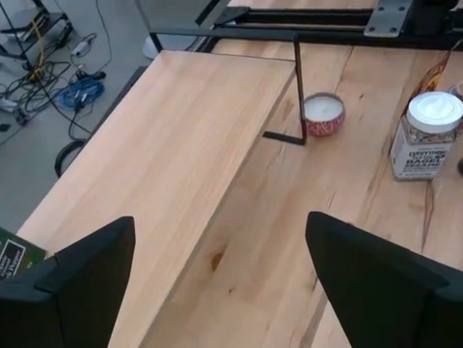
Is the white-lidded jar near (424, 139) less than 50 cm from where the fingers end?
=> yep
